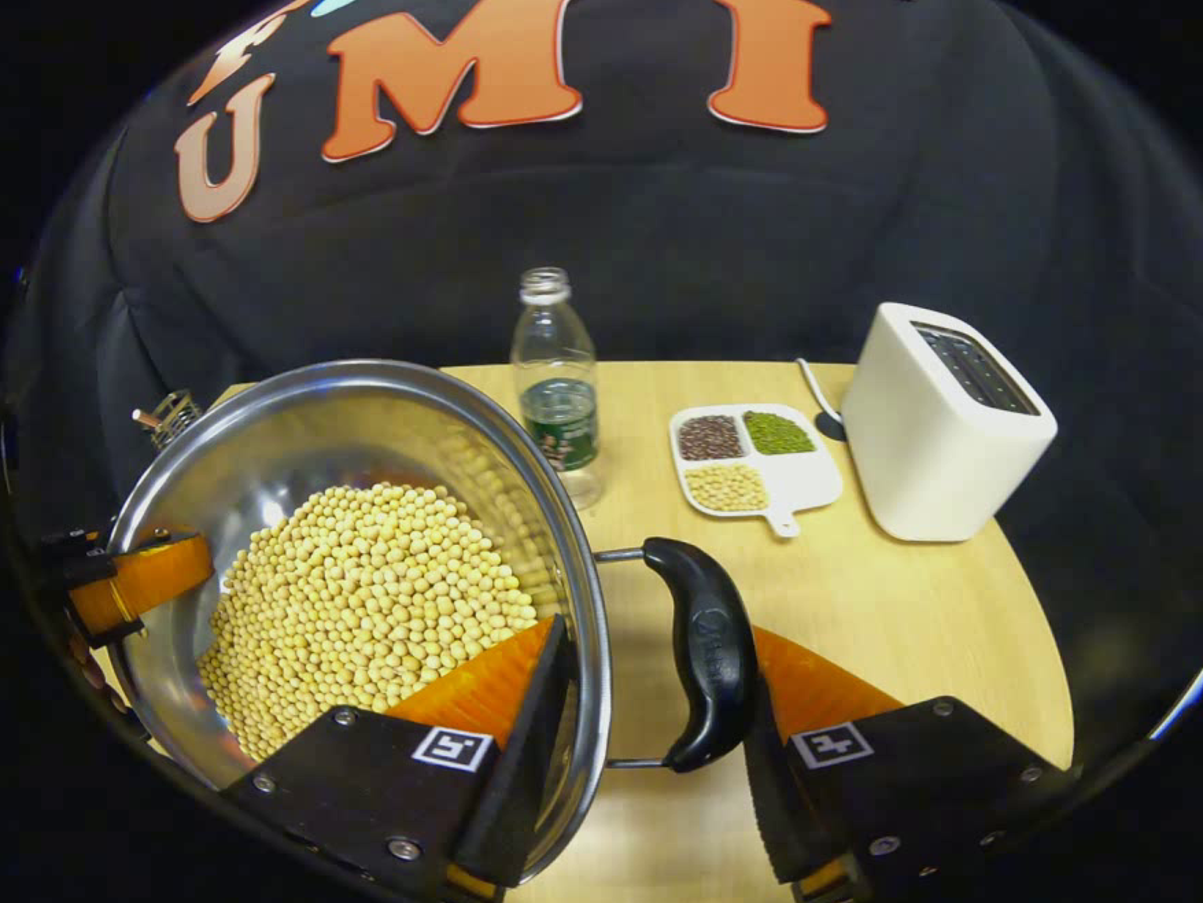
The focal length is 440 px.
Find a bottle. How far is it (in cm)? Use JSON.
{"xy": [552, 341], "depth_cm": 26.9}
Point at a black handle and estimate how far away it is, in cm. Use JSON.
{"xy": [709, 629], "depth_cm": 10.9}
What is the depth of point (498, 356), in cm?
61.3
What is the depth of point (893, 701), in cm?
7.0
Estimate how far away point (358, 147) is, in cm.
33.4
